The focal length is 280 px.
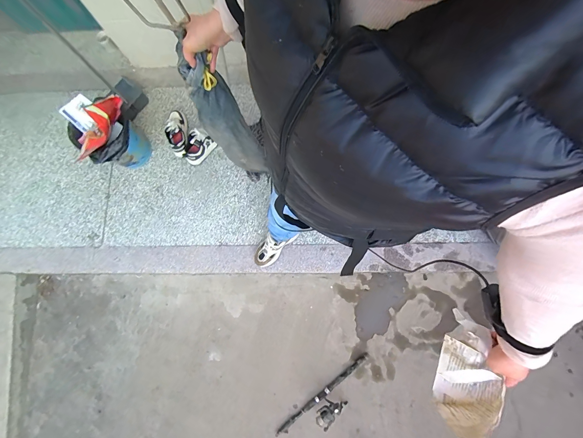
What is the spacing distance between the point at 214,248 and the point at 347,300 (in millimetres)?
703

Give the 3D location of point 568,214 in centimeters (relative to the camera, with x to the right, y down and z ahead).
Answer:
(16.8, -0.3, 17.0)

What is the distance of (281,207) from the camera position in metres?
0.49

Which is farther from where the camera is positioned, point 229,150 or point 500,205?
point 229,150

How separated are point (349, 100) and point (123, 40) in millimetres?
1585

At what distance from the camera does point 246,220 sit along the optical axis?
1.33m

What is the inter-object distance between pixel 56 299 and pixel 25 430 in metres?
0.59

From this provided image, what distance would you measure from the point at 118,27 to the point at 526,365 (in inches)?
69.84

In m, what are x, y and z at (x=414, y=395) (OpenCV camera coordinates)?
(0.577, 0.824, 1.309)

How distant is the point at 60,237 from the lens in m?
1.35

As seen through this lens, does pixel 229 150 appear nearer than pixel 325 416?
Yes

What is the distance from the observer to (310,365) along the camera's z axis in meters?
1.34

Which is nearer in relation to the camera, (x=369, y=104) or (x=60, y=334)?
(x=369, y=104)

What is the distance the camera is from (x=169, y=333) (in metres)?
1.37

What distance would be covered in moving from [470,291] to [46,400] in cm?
212.2

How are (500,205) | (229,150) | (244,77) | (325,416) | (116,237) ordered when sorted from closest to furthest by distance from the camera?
(500,205) < (229,150) < (325,416) < (116,237) < (244,77)

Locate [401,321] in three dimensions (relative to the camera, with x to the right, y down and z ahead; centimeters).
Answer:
(54.8, 51.0, 139.3)

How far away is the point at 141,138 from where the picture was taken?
1399 millimetres

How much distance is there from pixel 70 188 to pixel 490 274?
2.08 m

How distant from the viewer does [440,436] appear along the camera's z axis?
1278mm

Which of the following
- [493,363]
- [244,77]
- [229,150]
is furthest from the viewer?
[244,77]

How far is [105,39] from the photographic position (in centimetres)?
148.8

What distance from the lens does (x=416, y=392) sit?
1.31 meters
